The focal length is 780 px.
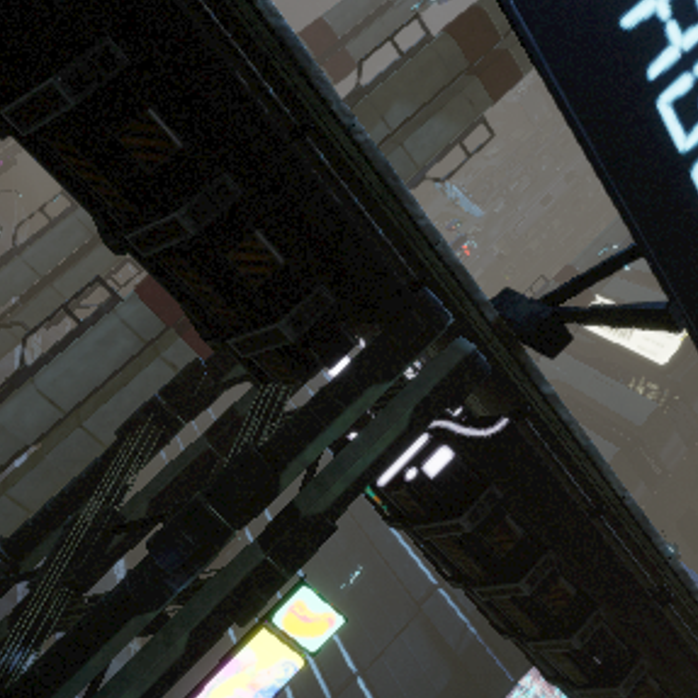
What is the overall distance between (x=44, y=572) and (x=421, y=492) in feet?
13.2

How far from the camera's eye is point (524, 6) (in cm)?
448

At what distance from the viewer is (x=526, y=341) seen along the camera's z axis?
23.1 feet

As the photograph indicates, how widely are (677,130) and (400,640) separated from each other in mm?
20870

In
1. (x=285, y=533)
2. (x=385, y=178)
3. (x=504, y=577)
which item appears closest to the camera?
(x=385, y=178)

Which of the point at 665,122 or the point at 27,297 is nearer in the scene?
the point at 665,122

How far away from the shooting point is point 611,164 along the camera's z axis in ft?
16.8

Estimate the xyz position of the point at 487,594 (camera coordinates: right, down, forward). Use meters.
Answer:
(1.71, 2.85, 9.67)

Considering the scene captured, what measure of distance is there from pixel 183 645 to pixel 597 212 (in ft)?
213

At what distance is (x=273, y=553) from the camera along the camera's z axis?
334 inches

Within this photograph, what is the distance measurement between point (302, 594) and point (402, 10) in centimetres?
2397

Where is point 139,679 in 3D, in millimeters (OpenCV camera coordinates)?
(-1883, 3036, 8360)

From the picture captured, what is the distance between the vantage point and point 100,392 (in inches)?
700

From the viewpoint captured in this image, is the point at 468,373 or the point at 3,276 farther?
the point at 3,276

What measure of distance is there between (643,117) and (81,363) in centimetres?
1391

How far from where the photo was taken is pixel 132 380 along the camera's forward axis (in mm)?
17300

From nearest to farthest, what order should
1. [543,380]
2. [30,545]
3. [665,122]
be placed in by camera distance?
1. [665,122]
2. [543,380]
3. [30,545]

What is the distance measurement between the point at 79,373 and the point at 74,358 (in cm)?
33

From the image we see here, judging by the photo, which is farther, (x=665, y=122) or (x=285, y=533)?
(x=285, y=533)

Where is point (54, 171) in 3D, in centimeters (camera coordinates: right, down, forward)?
(-243, -154, 682)

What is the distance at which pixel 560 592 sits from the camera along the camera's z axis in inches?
385

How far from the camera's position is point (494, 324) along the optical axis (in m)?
6.93

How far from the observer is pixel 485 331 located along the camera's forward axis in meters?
7.88
